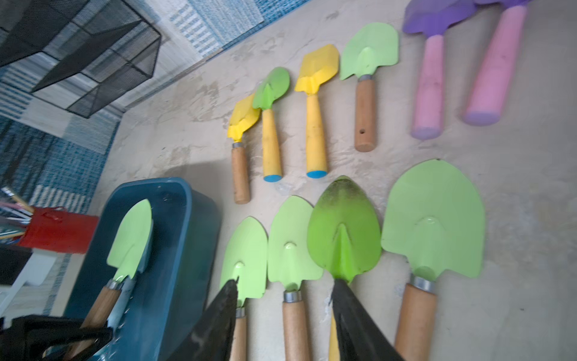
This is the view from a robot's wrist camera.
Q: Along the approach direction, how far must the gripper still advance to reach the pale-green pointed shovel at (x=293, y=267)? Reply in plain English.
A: Depth-wise, along the approach, the pale-green pointed shovel at (x=293, y=267) lies in front of the fingers by 97mm.
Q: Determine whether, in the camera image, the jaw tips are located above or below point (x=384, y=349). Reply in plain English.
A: The jaw tips appear above point (x=384, y=349) in the camera image.
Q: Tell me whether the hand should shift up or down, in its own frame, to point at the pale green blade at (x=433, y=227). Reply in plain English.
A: To aim directly at the pale green blade at (x=433, y=227), the end effector must shift, in its own frame, down.
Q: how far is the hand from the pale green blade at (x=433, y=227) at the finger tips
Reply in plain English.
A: The distance from the fingertips to the pale green blade at (x=433, y=227) is 150mm.
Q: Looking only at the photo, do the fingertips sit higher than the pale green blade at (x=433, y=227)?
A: No.
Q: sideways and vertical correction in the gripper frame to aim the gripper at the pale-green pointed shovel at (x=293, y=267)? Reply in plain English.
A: In the gripper's own frame, pointing the fingers straight at the pale-green pointed shovel at (x=293, y=267) calls for a shift of 8mm to the right and 93mm down.
